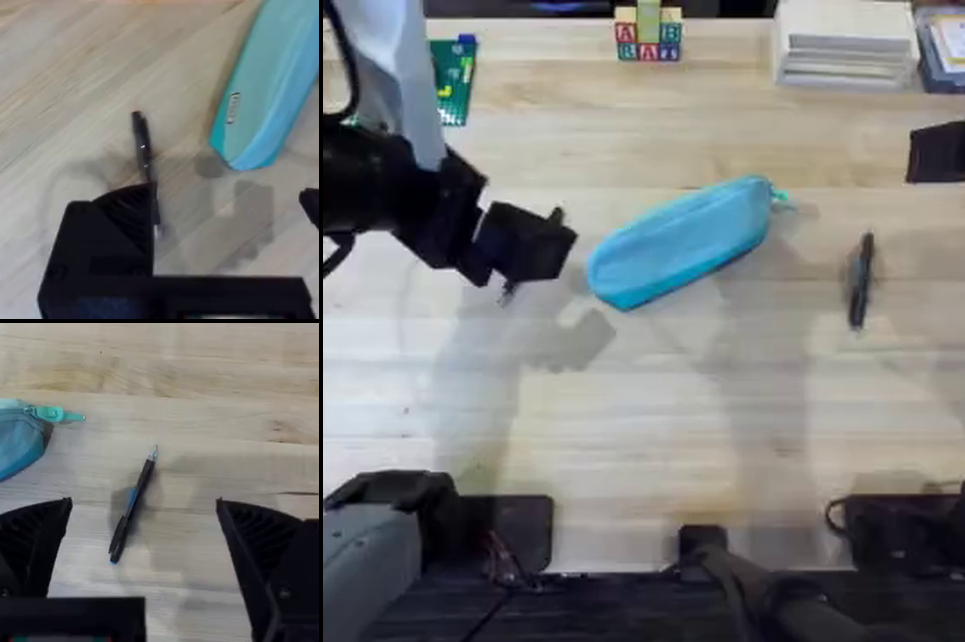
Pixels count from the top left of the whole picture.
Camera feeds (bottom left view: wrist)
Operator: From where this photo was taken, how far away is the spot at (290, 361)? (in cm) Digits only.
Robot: 39.1
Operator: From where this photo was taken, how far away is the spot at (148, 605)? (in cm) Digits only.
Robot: 38.6
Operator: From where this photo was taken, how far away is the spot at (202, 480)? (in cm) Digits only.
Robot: 38.8
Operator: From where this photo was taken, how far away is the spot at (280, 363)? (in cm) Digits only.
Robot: 39.1
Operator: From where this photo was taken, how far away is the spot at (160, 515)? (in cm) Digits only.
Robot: 38.7
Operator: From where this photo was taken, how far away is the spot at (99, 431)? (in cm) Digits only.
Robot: 38.8
